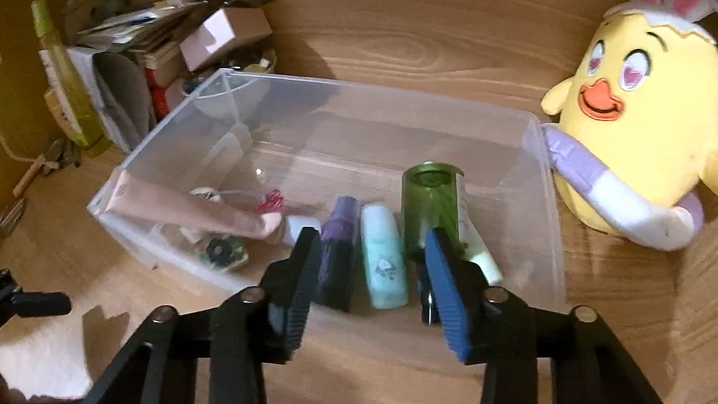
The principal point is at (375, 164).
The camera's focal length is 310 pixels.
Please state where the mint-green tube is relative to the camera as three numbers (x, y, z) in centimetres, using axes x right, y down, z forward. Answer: (0.8, 5.8, 17.6)
